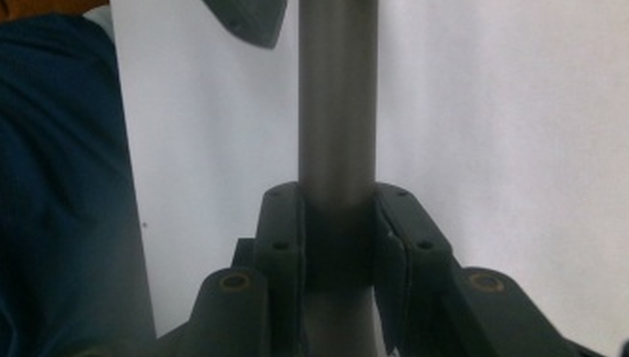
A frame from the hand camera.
So how far away from us is the spot at pixel [578, 259] in this picture in inches? Round it.
That's 5 in.

Find the distance between the dark round handle at [337, 106] and the spot at pixel [291, 0]. Answer in inches. Round it.
Just about 3 in.

I'd like to know the distance between the spot at pixel [153, 248] and the spot at pixel [170, 72]. Answer in inches. Round it.
Just about 3 in.

From where the camera is, is the spot at pixel [569, 182] the more distant one compared to the dark round handle at [337, 106]?
yes

Can you tell me which is farther away, the spot at pixel [153, 248] or the spot at pixel [620, 289]?
My answer is the spot at pixel [153, 248].

